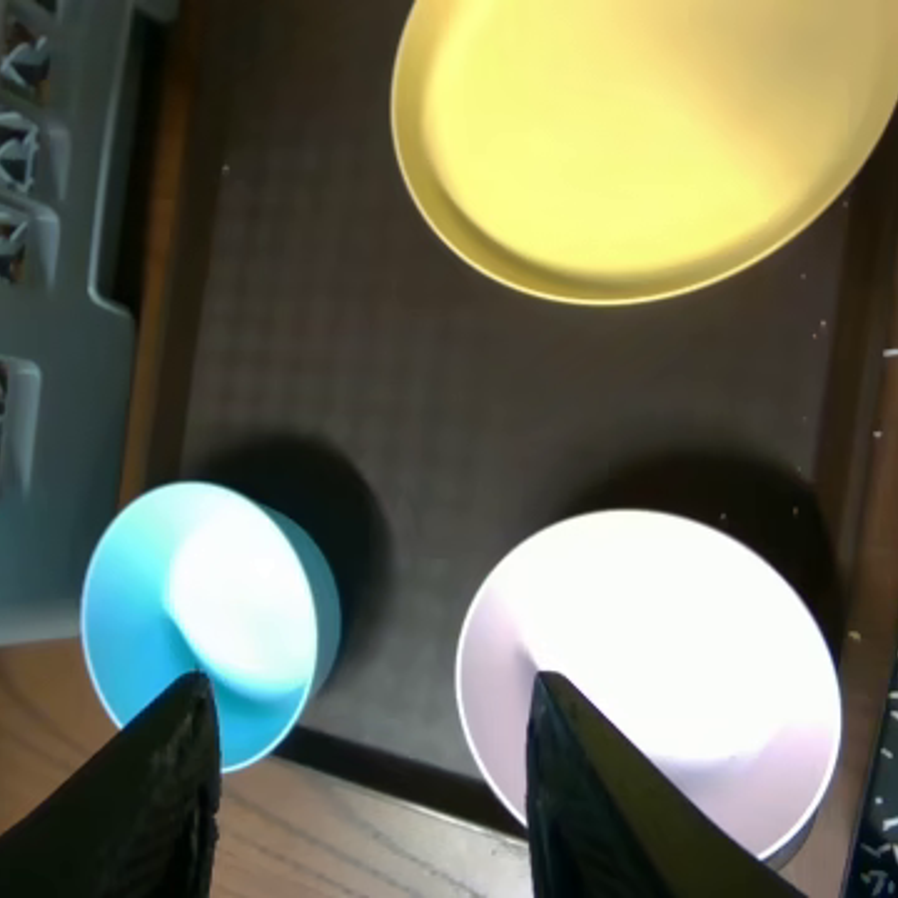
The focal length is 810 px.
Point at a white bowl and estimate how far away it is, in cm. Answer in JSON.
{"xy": [632, 602], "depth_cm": 29.5}
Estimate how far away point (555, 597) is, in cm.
30.2
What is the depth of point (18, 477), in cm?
36.5
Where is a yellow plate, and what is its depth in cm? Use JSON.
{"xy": [632, 135], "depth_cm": 31.5}
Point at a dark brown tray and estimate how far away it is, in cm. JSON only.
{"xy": [432, 410], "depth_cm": 34.5}
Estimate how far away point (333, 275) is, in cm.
36.8
